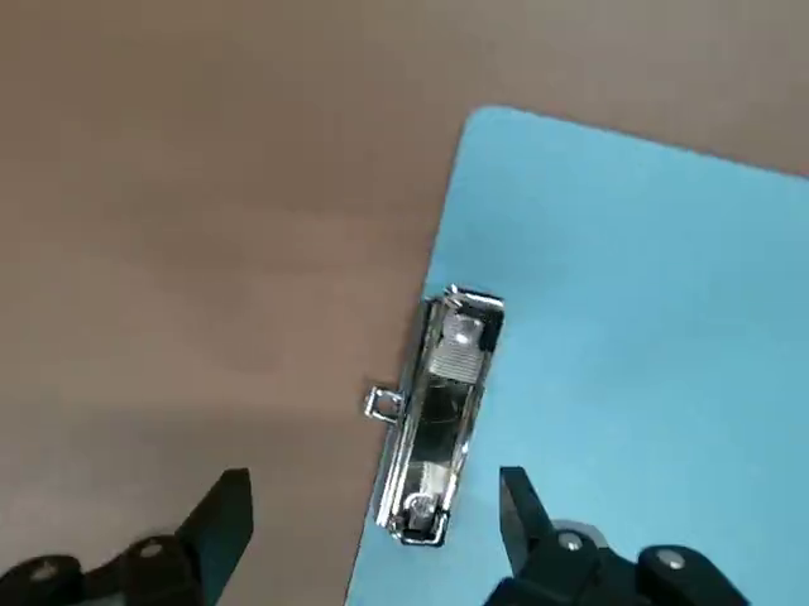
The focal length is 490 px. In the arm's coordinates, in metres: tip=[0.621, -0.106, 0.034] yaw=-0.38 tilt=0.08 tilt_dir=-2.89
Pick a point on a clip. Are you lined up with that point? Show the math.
Clip: at (443, 418)
Spot straight below the gripper: (387, 443)
Gap right in the picture: about 0.021 m
Gap up in the picture: about 0.010 m
Picture right, in the arm's axes = (cos(yaw), sin(yaw)) = (cos(-0.38), sin(-0.38)) = (0.929, -0.371)
Picture up, in the arm's axes = (-sin(yaw), cos(yaw)) = (0.371, 0.929)
Move = gap right * picture right + gap up * picture up = 0.021 * (0.929, -0.371) + 0.010 * (0.371, 0.929) = (0.023, 0.001) m
Goal = tip + move = (0.621, -0.106) + (0.023, 0.001) = (0.644, -0.105) m
Length of the move = sqrt(0.023^2 + 0.001^2) = 0.023 m
Lined up (within 0.02 m)? 0.023 >= 0.02, so no
